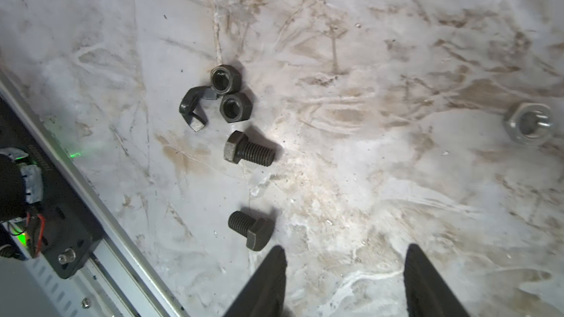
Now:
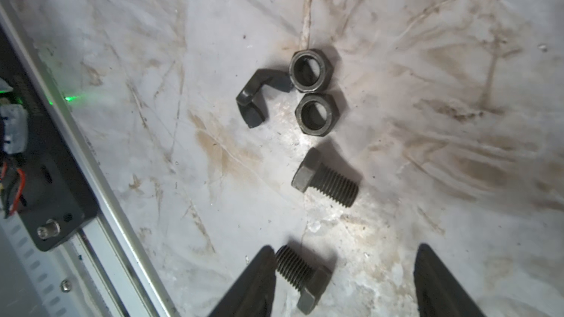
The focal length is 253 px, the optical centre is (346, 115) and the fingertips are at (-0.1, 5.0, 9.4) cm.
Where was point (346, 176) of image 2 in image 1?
[264, 146]
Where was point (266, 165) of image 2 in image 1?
[213, 156]
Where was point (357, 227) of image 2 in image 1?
[282, 181]
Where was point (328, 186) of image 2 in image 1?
[249, 153]
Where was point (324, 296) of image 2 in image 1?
[272, 242]
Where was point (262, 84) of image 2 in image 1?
[198, 98]
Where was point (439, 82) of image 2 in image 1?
[306, 64]
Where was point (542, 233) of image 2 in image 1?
[394, 145]
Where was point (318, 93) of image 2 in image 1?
[231, 92]
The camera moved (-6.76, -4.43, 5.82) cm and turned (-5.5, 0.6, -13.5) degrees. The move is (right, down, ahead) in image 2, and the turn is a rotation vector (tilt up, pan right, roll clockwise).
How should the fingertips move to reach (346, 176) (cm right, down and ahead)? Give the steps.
Match in image 1: (264, 146)
Lens distortion: small
With the camera's turn undone = (264, 146) rotated by (5.5, -0.6, 13.5) degrees = (259, 102)
Parallax in x = 259 - 346 = -87 px
Pixels from centre = 259 - 346 = -87 px
Depth = (focal length * move right - pixels from centre * move ahead) / parallax = (253 * (-6.76) - (-87) * 5.82) / (-87) = (-1710.28 - (-506.34)) / (-87) = -1203.94 / (-87) = 13.8 cm
Right of the camera: about 0.0 cm
Down from the camera: about 3.1 cm
From the fingertips = (right, down, depth) - fingertips = (0.0, 3.1, 13.8) - (-0.1, 5.0, 9.4) = (0.1, -1.9, 4.4) cm
Between the fingers? no
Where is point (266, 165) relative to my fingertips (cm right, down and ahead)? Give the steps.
Match in image 1: (213, 156)
Lens distortion: small
With the camera's turn undone = (213, 156) rotated by (5.5, -0.6, 13.5) degrees = (207, 99)
Parallax in y = 99 - 165 = -66 px
Pixels from centre = 99 - 115 = -16 px
Depth = (focal length * move down - pixels from centre * move ahead) / parallax = (253 * (-4.43) - (-16) * 5.82) / (-66) = (-1120.79 - (-93.12)) / (-66) = -1027.67 / (-66) = 15.6 cm
Right of the camera: about -4.9 cm
Down from the camera: about 2.9 cm
From the fingertips = (right, down, depth) - fingertips = (-4.9, 2.9, 15.6) - (-0.1, 5.0, 9.4) = (-4.8, -2.1, 6.2) cm
Between the fingers? no
